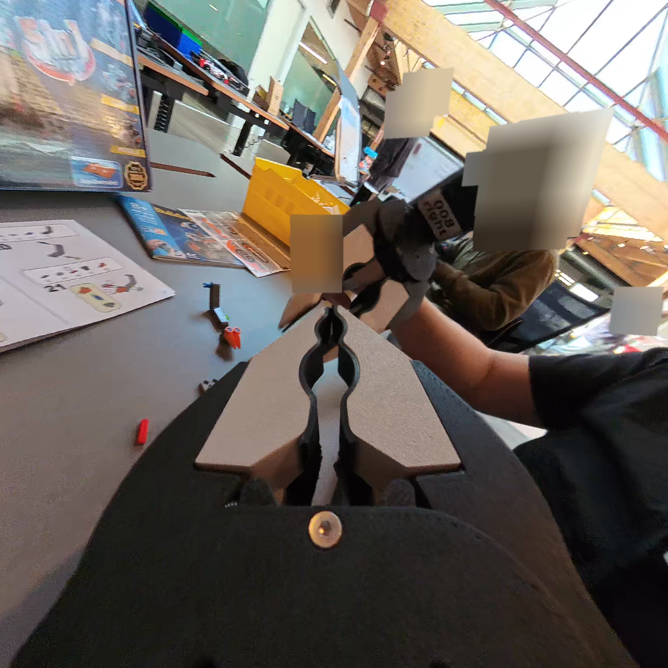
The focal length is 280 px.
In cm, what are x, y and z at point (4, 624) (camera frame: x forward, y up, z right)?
(10.9, -11.3, -12.8)

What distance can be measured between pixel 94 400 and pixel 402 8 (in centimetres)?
748.2

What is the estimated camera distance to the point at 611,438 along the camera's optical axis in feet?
0.914

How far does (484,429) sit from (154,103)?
3.784m

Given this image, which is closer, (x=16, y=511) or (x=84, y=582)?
(x=84, y=582)

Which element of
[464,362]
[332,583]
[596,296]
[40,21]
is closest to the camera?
[332,583]

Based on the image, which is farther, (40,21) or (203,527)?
(40,21)

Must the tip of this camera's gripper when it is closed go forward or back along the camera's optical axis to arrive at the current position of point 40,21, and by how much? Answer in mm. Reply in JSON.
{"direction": "forward", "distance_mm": 76}

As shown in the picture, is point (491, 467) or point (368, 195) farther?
point (368, 195)

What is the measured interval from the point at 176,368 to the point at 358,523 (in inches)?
8.84

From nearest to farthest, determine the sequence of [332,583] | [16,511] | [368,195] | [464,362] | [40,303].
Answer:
[332,583], [16,511], [40,303], [464,362], [368,195]

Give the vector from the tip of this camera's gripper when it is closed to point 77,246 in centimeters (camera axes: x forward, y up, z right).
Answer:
(11.0, 6.7, -24.0)

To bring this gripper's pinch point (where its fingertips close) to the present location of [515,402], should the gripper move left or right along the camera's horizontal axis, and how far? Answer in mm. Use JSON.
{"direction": "right", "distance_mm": 251}

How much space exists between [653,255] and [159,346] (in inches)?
301.43

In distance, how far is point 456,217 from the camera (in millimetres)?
216

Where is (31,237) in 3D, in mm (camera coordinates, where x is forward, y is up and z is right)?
(242, 83, -261)

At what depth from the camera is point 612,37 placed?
444.5 cm

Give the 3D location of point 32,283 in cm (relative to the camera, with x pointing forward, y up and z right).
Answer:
(21.2, 3.8, -22.7)

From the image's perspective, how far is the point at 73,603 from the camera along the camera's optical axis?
4.5 cm

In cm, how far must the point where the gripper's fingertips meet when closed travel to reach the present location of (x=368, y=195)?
133.3

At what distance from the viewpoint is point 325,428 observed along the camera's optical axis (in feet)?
0.891

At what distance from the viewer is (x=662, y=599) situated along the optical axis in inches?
7.44

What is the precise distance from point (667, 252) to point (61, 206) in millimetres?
7679

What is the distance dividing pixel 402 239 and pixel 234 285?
0.229 m

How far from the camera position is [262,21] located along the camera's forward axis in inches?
184.37

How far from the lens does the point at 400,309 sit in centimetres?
22.1

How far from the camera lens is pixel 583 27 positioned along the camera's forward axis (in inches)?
176.84
